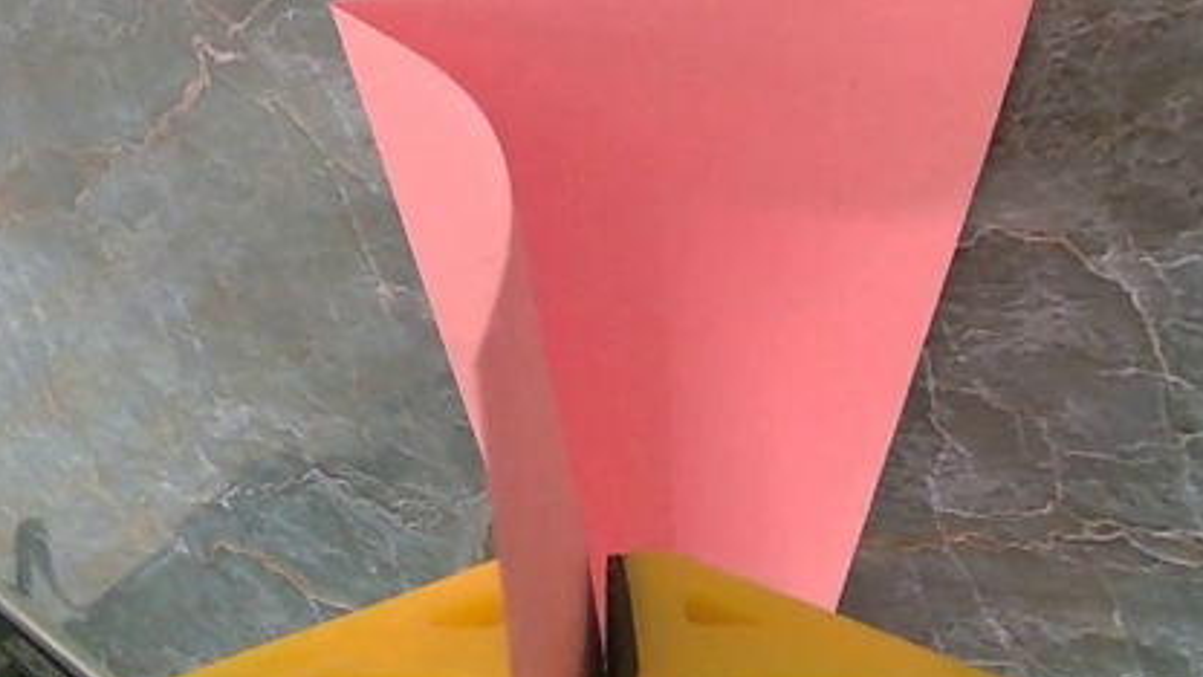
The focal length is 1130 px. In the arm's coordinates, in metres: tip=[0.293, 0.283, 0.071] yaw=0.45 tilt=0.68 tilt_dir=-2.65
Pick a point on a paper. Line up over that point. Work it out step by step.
Paper: pixel (683, 169)
Spot straight below the gripper: (879, 322)
Offset right in the image ≈ -0.025 m
Offset up in the image ≈ 0.013 m
Image right, in the arm's axes = (cos(yaw), sin(yaw)) = (cos(0.45), sin(0.45)) = (0.900, 0.435)
Image up, in the arm's axes = (-sin(yaw), cos(yaw)) = (-0.435, 0.900)
Move = offset right · image right + offset up · image up = -0.025 · (0.900, 0.435) + 0.013 · (-0.435, 0.900) = (-0.028, 0.001) m
Goal = tip + move = (0.293, 0.283) + (-0.028, 0.001) = (0.265, 0.284) m
Distance to move = √((-0.028)² + 0.001²) = 0.028 m
Lined up to begin with (within 0.02 m)? 0.028 ≥ 0.02, so no
